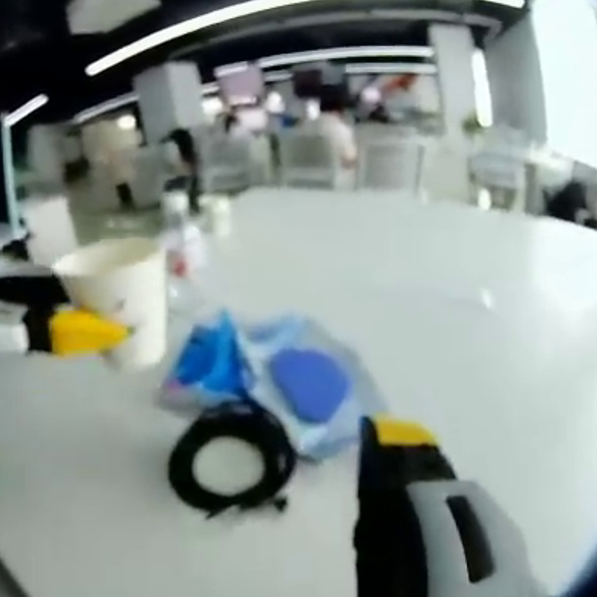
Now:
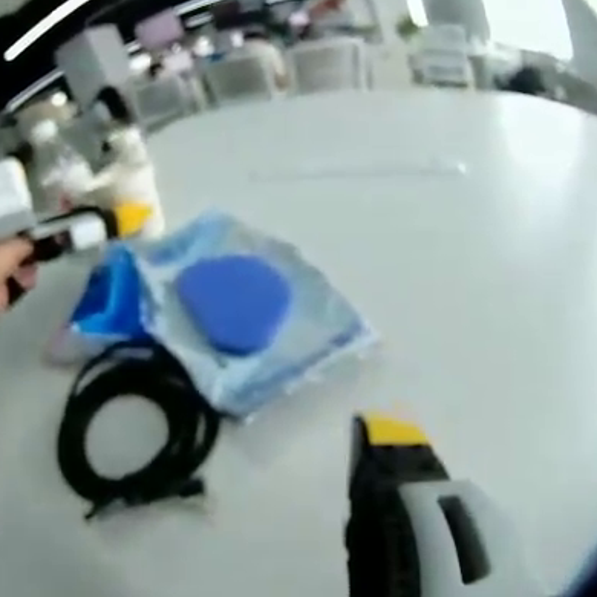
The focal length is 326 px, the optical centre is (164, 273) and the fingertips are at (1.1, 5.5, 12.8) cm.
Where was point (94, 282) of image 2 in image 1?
[195, 342]
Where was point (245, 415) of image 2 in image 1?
[319, 462]
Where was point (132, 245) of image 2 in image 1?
[232, 321]
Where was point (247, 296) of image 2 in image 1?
[320, 383]
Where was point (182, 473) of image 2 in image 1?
[269, 492]
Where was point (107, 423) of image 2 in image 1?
[215, 454]
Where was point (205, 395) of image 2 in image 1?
[293, 445]
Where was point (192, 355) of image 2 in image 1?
[283, 417]
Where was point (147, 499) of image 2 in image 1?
[242, 510]
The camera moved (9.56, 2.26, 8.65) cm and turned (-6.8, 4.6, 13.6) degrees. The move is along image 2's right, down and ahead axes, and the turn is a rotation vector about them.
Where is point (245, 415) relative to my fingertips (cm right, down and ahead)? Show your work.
Same point in image 1: (319, 462)
Lens distortion: too large to triangulate
Estimated depth ~ 13.7 cm
Right of the camera ~ 3.8 cm
Down from the camera ~ 6.5 cm
From the fingertips = (right, down, depth) - fingertips = (3.8, 6.5, 13.7) - (1.1, 5.5, 12.8) = (2.7, 1.0, 0.9) cm
Between the fingers? maybe
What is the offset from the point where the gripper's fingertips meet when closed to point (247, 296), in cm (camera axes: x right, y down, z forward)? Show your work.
Same point in image 1: (320, 383)
Lens distortion: too large to triangulate
Estimated depth ~ 22.6 cm
Right of the camera = (x - centre x) * depth / focal length = (247 - 164) * 22.6 / 326 = 5.8 cm
Down from the camera = (y - centre y) * depth / focal length = (296 - 273) * 22.6 / 326 = 1.6 cm
From the fingertips = (right, down, depth) - fingertips = (5.8, 1.6, 22.6) - (1.1, 5.5, 12.8) = (4.7, -3.9, 9.8) cm
Between the fingers? no
